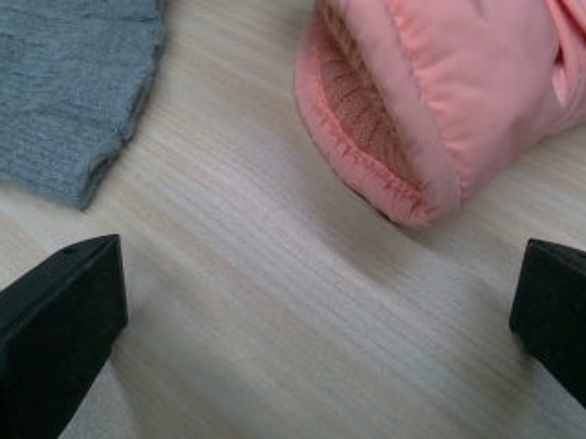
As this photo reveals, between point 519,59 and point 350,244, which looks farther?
point 350,244

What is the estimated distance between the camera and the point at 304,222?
10.9 cm

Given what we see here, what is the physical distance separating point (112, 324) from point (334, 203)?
0.210 ft

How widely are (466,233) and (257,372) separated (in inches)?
2.59

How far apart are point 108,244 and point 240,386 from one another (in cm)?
4.5

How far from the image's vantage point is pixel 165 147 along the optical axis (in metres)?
0.119

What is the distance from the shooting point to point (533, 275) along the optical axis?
0.083 m

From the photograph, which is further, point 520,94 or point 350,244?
point 350,244

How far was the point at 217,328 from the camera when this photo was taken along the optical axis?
0.096 metres

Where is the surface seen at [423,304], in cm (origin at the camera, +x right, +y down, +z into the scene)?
(3.2, 2.1, 10.0)

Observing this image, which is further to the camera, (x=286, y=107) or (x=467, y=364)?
(x=286, y=107)

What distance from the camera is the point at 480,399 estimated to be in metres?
0.091

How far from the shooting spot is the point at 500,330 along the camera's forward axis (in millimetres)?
98

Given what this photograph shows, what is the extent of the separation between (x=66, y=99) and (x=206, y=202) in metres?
0.057

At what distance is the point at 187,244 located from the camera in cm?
10.6

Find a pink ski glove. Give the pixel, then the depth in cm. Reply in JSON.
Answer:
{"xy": [478, 83], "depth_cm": 8.0}

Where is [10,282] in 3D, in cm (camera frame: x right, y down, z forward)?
(-7.3, 1.6, 9.9)

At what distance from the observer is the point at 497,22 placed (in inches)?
3.18
